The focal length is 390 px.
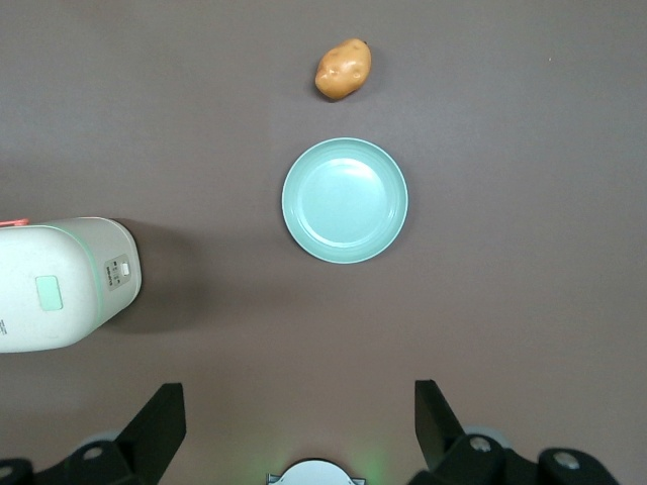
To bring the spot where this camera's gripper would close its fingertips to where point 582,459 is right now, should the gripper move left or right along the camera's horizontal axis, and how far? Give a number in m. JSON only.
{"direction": "right", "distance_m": 0.067}

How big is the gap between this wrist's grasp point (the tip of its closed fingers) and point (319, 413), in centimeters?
60.1

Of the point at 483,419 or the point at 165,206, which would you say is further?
the point at 483,419

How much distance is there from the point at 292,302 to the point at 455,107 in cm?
41.2

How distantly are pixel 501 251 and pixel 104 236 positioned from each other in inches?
24.37

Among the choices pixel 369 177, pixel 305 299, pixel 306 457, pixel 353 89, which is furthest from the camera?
pixel 306 457

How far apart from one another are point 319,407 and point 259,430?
0.395 ft

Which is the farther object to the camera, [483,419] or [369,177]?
[483,419]

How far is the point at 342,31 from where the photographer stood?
1.943 feet

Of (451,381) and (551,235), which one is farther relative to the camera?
(451,381)

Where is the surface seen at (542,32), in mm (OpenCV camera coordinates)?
(329, -323, 591)

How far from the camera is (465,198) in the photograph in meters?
0.63

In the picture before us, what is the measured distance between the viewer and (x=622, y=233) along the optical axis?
2.108ft

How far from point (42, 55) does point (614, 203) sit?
37.07 inches

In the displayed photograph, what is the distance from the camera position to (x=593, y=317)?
667 mm

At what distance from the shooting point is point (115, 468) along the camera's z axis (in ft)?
0.28

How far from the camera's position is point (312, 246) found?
0.63 meters

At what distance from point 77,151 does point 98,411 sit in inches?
18.23

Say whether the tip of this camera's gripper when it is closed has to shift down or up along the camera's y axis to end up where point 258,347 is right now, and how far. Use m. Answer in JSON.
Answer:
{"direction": "down", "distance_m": 0.128}

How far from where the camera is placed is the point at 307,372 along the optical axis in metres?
0.69

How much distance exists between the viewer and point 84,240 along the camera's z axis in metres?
0.51

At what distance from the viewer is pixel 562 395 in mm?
692

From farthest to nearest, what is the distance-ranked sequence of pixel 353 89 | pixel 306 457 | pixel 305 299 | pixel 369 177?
pixel 306 457, pixel 305 299, pixel 369 177, pixel 353 89

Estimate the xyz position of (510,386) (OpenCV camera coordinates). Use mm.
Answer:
(324, 256, 689)

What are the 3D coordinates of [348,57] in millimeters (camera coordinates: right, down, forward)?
(29, -264, 549)

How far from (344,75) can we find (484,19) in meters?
0.24

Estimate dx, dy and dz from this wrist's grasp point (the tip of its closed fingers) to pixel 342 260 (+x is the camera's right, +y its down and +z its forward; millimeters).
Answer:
(33, -26, 478)
